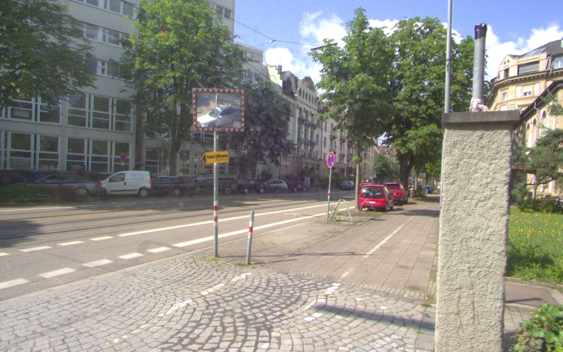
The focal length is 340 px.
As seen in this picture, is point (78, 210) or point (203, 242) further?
point (78, 210)

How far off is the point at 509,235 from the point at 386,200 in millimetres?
16964

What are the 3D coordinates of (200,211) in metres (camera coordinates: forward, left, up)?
(14.78, 3.46, -1.48)

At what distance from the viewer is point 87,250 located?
22.5 feet

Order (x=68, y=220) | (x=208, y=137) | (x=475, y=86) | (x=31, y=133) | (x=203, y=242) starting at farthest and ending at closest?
(x=208, y=137)
(x=31, y=133)
(x=68, y=220)
(x=203, y=242)
(x=475, y=86)

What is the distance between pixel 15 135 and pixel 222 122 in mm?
29286

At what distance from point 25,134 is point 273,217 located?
24.4 meters

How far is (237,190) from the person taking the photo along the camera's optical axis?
31.6 meters

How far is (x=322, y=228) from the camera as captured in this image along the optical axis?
37.7 feet

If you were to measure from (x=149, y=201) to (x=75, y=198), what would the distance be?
354 centimetres

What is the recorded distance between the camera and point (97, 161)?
3056 cm

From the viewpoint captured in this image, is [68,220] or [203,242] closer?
[203,242]

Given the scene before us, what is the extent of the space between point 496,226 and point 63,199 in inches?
766

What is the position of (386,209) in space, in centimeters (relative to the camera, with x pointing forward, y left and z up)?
(1880, -578, -175)

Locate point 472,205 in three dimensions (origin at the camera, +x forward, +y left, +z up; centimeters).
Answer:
(251, -141, -21)

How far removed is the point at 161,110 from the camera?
32.0 metres

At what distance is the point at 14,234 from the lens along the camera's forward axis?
26.4ft

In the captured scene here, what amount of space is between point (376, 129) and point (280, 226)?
8255mm

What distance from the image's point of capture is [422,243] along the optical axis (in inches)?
340

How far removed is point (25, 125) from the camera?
89.9ft

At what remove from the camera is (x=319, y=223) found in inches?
504

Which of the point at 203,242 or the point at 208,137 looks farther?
the point at 208,137

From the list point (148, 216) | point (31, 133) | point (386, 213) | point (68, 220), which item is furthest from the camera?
point (31, 133)
